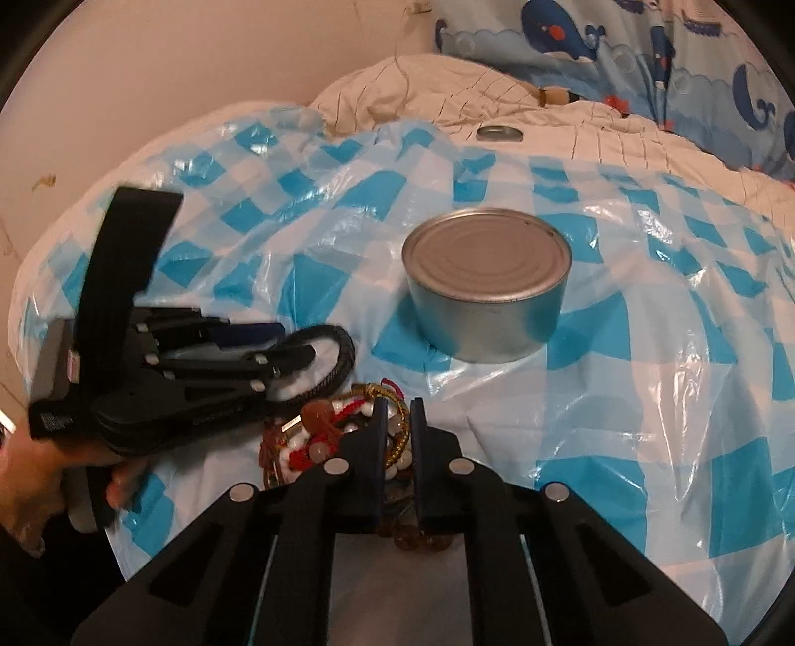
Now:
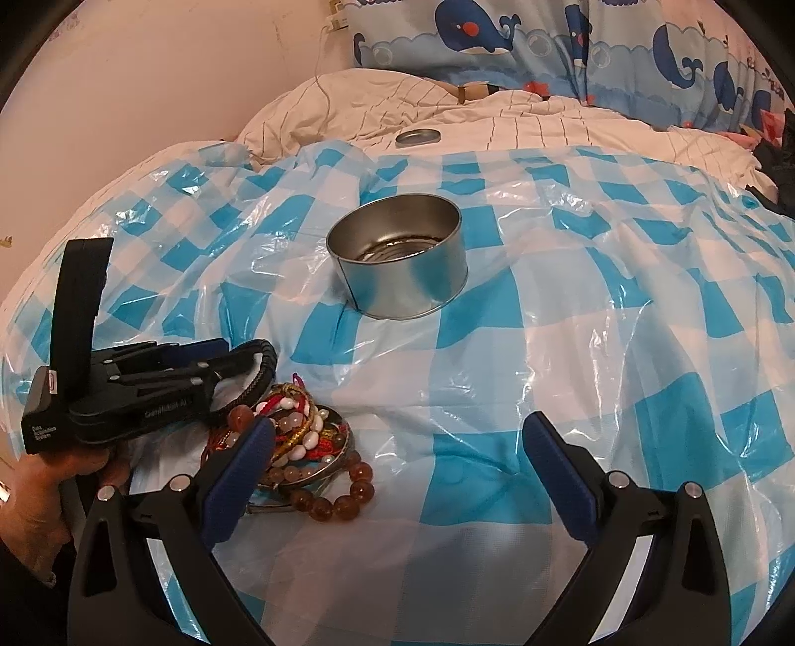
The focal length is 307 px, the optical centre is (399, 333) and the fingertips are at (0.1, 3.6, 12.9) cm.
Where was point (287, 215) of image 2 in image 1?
[374, 191]
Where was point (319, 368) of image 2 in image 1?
[408, 373]
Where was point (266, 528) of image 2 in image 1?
[341, 554]
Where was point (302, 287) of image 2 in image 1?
[388, 273]
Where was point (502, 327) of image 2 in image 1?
[610, 356]
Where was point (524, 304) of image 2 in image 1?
[633, 336]
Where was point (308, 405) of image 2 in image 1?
[403, 415]
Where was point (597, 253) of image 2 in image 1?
[696, 295]
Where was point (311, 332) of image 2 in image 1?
[398, 327]
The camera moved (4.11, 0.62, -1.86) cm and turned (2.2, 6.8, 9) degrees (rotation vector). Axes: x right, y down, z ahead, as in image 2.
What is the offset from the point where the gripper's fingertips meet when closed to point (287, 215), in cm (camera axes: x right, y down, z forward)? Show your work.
Match in image 1: (374, 191)
Lens distortion: too large to triangulate
Depth ≈ 27.6 cm
Right of the camera ≈ -11.2 cm
Down from the camera ≈ -11.8 cm
From the fingertips = (right, down, depth) - fingertips = (-11.2, -11.8, 27.6) - (0.1, 3.6, 12.9) = (-11.3, -15.4, 14.7) cm
Would the fingertips close on that exact spot? no
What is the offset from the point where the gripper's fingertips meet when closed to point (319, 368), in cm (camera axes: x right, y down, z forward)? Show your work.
Match in image 1: (408, 373)
Lens distortion: small
Without the rotation = (408, 373) rotated by (-2.2, -6.8, -9) degrees = (379, 386)
Parallax in x = 379 - 319 = 60 px
Pixels from centre = 379 - 399 = -20 px
Depth = (focal length × move right - pixels from centre × move ahead) / parallax = (307 × 4.11 - (-20) × (-1.86)) / 60 = (1261.77 - 37.2) / 60 = 1224.57 / 60 = 20.4 cm
Right of the camera ≈ -5.5 cm
Down from the camera ≈ 2.4 cm
From the fingertips = (right, down, depth) - fingertips = (-5.5, 2.4, 20.4) - (0.1, 3.6, 12.9) = (-5.6, -1.2, 7.5) cm
Would the fingertips close on that exact spot? no
